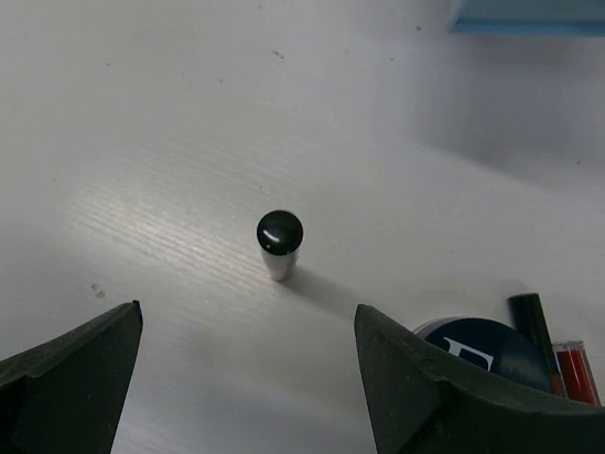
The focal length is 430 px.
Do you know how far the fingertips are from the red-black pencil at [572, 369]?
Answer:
17.0 cm
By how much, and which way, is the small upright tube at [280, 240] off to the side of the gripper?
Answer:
right: 1.1 cm
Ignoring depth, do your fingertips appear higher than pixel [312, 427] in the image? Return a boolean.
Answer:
true
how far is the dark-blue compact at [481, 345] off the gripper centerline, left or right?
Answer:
right: 10.3 cm
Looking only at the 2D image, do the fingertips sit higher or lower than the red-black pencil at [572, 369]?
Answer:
higher
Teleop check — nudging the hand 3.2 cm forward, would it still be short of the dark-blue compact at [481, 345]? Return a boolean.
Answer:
false
